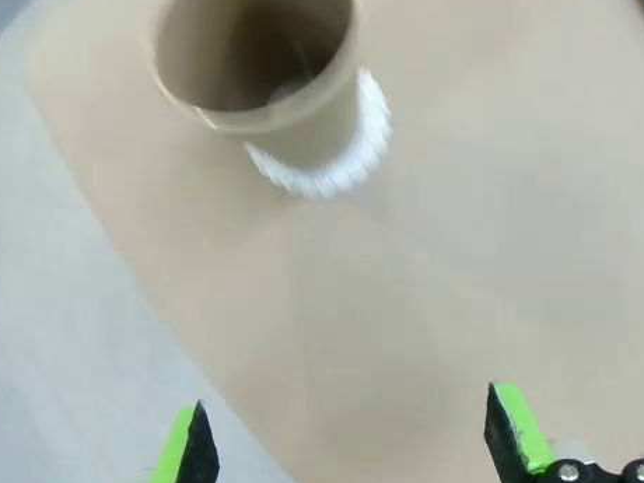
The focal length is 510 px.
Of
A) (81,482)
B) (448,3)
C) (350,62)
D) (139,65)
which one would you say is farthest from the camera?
(81,482)

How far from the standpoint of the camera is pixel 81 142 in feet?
1.198

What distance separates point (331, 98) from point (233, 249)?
176 mm

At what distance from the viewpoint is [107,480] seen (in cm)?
125.6

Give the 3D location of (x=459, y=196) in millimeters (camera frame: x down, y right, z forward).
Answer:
(-29, 90, 324)

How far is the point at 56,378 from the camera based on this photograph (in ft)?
4.223

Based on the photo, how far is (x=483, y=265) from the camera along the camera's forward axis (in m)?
0.320

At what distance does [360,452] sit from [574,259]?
0.642ft

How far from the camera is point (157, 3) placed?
1.196ft

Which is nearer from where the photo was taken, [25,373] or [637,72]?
[637,72]

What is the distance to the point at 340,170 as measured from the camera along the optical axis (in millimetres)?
335

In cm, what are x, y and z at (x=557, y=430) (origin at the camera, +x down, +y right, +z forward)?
(13.1, 16.1, 30.7)

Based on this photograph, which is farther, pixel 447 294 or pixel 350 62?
pixel 447 294

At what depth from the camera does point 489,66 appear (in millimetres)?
326

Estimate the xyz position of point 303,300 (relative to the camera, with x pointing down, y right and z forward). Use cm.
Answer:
(3.9, -1.3, 33.4)

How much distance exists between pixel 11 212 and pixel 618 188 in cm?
153.5

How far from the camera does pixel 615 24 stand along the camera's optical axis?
0.314 m

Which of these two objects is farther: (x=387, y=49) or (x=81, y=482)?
(x=81, y=482)

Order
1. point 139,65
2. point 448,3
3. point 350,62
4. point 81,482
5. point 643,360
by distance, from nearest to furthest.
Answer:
point 350,62, point 643,360, point 448,3, point 139,65, point 81,482

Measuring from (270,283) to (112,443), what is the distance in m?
1.198

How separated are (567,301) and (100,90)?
0.381m

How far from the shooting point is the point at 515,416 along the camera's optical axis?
12.0cm

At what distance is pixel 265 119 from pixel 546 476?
0.146m
